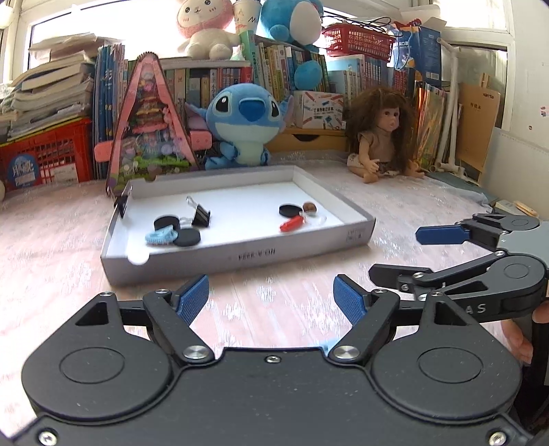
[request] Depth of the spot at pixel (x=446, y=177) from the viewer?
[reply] About 25.0 inches.
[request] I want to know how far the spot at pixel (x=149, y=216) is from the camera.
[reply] About 13.0 inches.
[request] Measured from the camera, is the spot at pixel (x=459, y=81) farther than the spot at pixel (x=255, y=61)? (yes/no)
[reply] Yes.
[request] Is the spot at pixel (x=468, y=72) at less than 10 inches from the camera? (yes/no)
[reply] No.
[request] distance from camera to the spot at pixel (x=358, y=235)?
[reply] About 11.7 inches.
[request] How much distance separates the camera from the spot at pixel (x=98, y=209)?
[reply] About 13.4 inches.
